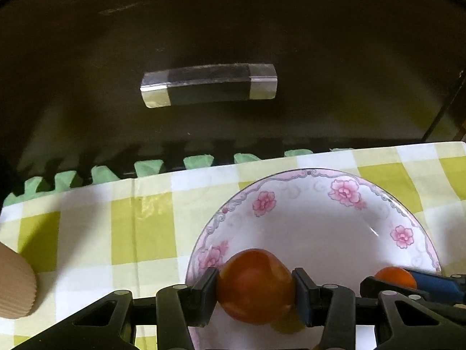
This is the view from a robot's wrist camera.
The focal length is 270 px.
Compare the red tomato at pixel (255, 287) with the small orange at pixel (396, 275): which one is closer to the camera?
The red tomato.
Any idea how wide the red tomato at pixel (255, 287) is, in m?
0.039m.
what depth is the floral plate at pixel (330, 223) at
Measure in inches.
8.0in.
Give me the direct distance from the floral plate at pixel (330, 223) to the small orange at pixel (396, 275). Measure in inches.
2.7in.
